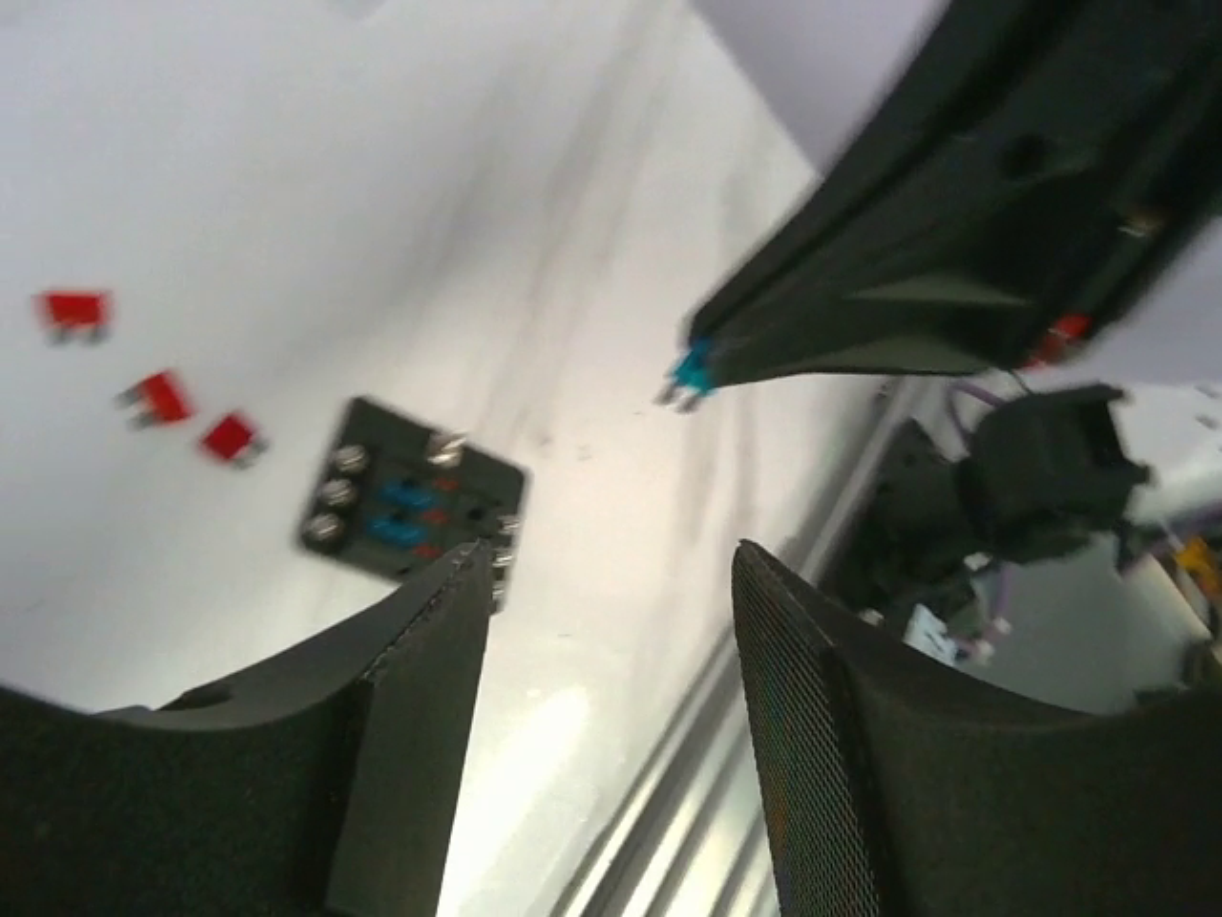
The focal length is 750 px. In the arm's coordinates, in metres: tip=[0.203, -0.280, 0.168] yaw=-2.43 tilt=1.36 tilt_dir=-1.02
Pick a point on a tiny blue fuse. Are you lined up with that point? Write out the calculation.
Tiny blue fuse: pixel (692, 369)
Going straight down, the gripper lands at: (326, 663)
Offset right in the image ~ 0.034 m
Offset up in the image ~ 0.054 m
Image right, in the arm's axes = (cos(yaw), sin(yaw)) = (cos(-2.43), sin(-2.43)) = (-0.757, -0.653)
Image up, in the arm's axes = (-sin(yaw), cos(yaw)) = (0.653, -0.757)
Move = offset right * image right + offset up * image up = 0.034 * (-0.757, -0.653) + 0.054 * (0.653, -0.757) = (0.010, -0.063) m
New position = tip + move = (0.203, -0.280) + (0.010, -0.063) = (0.213, -0.343) m
Length of the move = sqrt(0.010**2 + (-0.063)**2) = 0.064 m
Lined up (within 0.02 m)? 0.064 >= 0.02, so no
